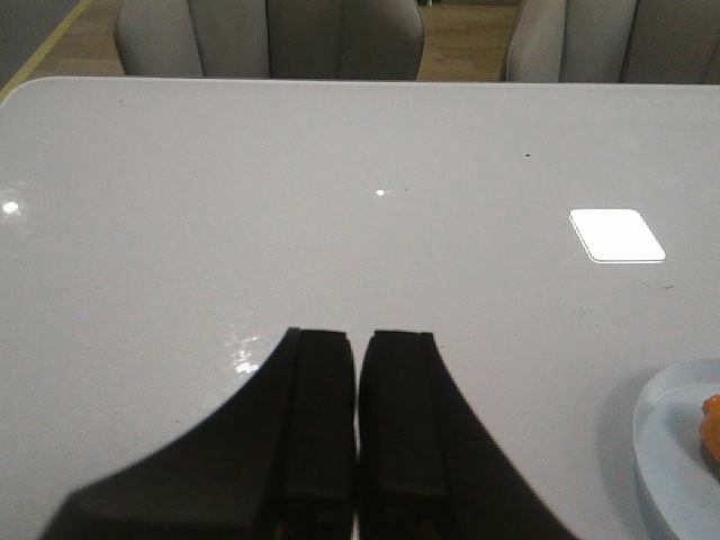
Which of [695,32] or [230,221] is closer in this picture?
[230,221]

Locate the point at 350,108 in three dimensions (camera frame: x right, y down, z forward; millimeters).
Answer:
(-13, -176, 711)

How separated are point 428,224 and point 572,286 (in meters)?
0.144

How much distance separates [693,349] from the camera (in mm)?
445

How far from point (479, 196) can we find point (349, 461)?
0.530 m

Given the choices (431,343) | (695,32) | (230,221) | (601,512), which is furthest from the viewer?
(695,32)

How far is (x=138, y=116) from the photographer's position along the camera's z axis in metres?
0.673

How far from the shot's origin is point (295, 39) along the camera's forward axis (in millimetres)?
998

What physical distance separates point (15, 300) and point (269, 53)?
701 millimetres

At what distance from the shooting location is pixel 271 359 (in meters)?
0.104

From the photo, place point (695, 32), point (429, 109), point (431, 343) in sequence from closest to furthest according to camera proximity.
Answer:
point (431, 343)
point (429, 109)
point (695, 32)

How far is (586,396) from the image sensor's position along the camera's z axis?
408 millimetres

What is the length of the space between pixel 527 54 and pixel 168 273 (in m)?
0.644

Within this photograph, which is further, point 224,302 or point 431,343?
point 224,302

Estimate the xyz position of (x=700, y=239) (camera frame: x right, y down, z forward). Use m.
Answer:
(0.334, -0.006, 0.548)

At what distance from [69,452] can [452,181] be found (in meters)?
0.428

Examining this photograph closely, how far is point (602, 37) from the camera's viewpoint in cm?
93.6

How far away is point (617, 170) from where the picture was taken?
0.634 metres

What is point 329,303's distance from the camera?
46.3 cm

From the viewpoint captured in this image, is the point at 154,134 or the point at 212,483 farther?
the point at 154,134

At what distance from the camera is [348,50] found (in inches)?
38.56

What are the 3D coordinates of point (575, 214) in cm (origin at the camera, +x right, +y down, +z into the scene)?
(22.0, -3.2, 56.8)

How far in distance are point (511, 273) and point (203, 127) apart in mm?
398
